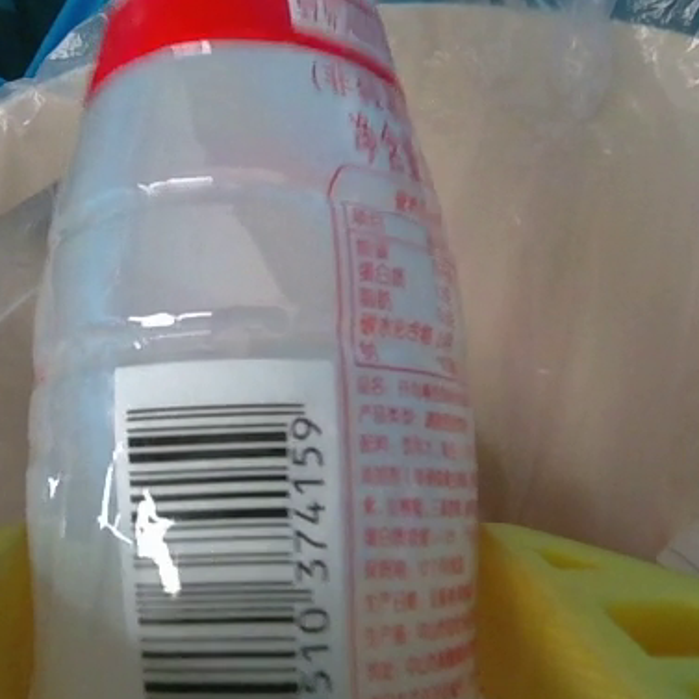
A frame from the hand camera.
- Work out how far left or right the bin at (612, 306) is from the claw. Report lengths in inches. No need to be exact.
- 4 inches right
- The held bottle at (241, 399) closer than 3.1 inches to the fingertips? Reply YES or NO.
- YES
- How much approach distance remains between the fingertips and the bin (inches)? No need to be exact.
- 4 inches
